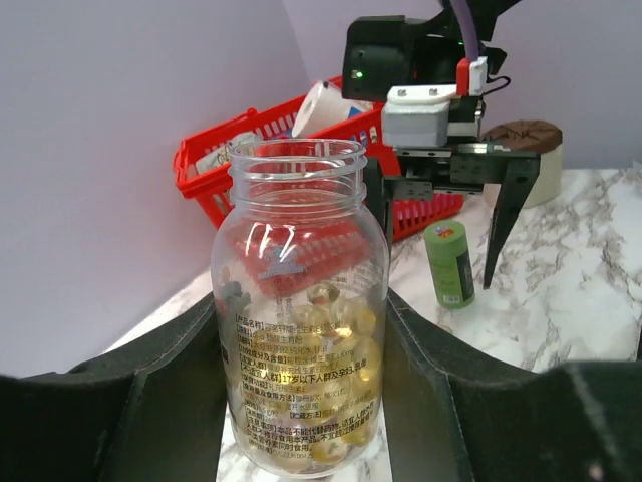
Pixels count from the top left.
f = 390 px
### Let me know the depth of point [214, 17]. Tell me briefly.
76.1 cm from the camera.

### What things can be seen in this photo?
There is a clear jar with small round things inside, a red basket holding some items, a green cylinder, a brown and cream round object, and robot grippers, around a white marbled surface.

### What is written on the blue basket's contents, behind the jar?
The basket behind the jar is red, not blue, and no writing on its contents can be made out.

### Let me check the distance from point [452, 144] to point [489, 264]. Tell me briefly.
Roughly 11.1 cm in a straight line.

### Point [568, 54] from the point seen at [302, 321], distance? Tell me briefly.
approx 75.2 cm

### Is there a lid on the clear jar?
No, the top of the jar is open.

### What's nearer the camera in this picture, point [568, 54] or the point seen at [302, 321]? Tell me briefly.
Looks like the point seen at [302, 321].

